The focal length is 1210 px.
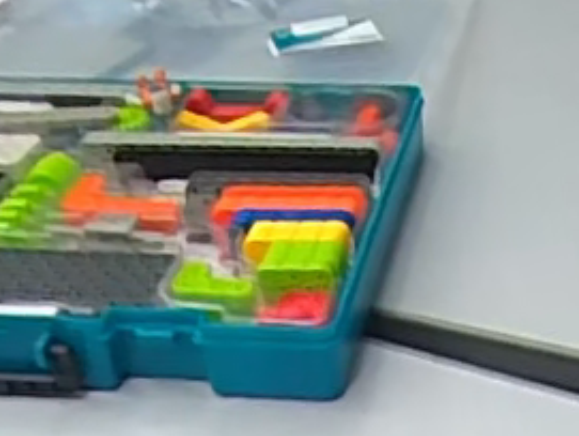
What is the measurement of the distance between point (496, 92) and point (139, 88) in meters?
0.330

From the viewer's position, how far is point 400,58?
0.833 m

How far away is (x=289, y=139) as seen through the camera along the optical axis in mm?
688

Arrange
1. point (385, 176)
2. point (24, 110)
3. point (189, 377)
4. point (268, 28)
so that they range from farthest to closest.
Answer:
point (268, 28) → point (24, 110) → point (385, 176) → point (189, 377)

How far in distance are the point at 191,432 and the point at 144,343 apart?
0.156 feet

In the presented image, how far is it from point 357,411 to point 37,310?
0.149 meters

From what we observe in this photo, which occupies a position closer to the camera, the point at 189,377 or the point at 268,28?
the point at 189,377

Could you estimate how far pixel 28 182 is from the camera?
670mm

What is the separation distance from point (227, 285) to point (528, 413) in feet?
0.489

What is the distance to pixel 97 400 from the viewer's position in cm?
56.0

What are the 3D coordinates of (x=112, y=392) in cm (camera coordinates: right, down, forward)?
(-7.9, 7.9, 56.2)

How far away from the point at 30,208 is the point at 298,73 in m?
0.207

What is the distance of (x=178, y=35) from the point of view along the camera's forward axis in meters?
0.880

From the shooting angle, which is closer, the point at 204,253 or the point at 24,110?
the point at 204,253

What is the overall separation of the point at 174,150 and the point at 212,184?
4.4 centimetres

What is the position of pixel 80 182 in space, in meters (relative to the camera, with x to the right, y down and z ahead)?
(-0.112, -0.019, 0.674)

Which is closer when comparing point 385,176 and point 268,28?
point 385,176

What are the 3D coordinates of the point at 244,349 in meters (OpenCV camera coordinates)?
(-0.019, 0.058, 0.536)

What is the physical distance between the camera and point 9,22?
0.963 metres

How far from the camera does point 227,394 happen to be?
551mm

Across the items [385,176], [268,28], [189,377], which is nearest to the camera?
[189,377]

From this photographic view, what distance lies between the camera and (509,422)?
1.729 ft

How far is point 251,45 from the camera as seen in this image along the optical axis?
89.0 cm
